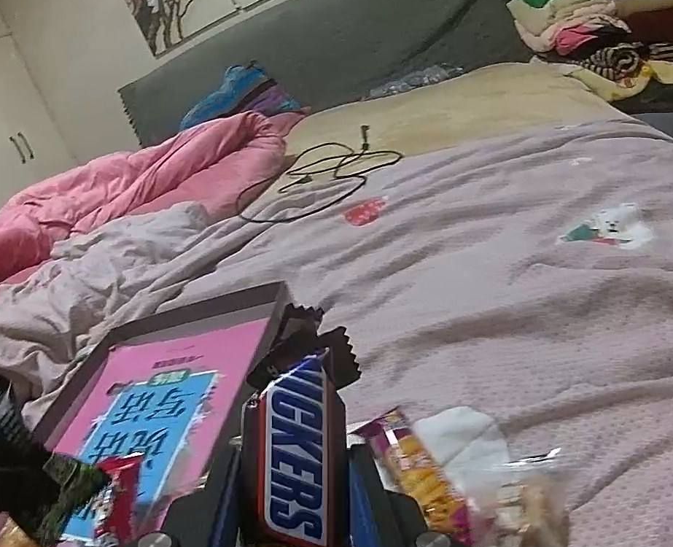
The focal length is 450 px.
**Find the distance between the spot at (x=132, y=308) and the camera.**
49.4 centimetres.

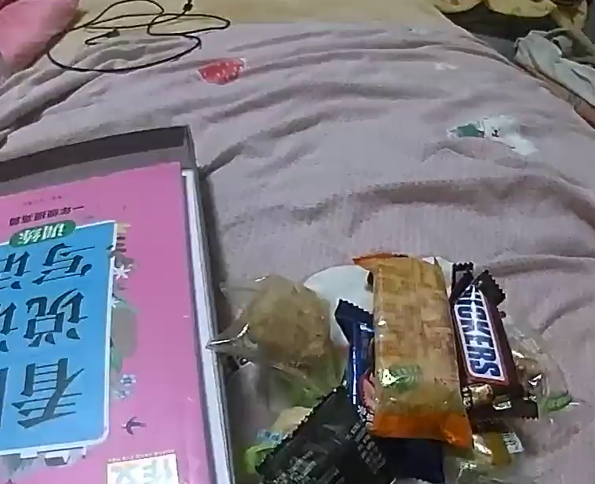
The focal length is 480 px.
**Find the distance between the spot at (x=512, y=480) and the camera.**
18.6 centimetres.

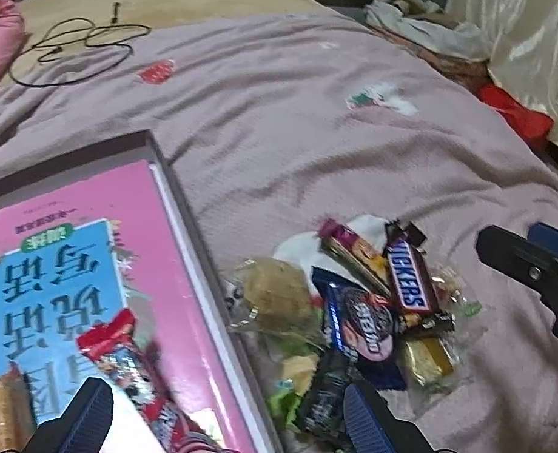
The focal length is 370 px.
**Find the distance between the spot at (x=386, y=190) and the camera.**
32.5 centimetres.

